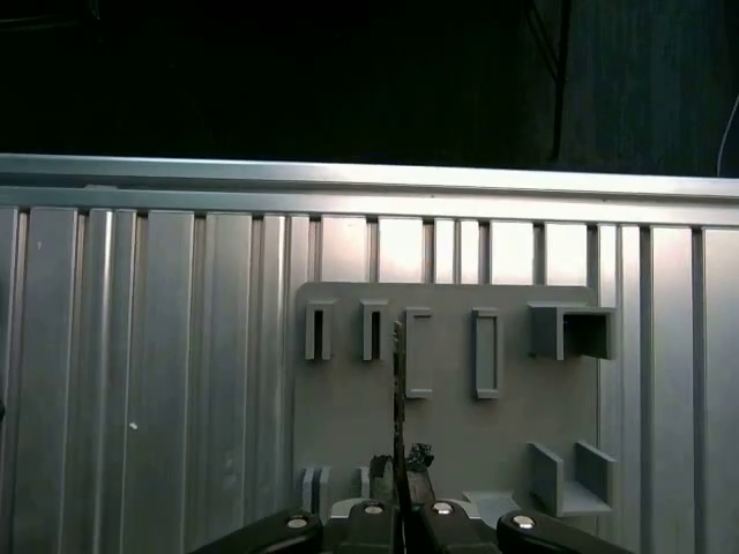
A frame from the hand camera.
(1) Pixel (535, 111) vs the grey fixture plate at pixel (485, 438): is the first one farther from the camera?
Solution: yes
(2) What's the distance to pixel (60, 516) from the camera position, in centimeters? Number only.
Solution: 30.0
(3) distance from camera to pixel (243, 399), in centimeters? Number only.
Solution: 30.7
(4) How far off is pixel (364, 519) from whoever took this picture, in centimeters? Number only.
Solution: 10.6
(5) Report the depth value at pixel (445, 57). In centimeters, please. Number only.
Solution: 112.4
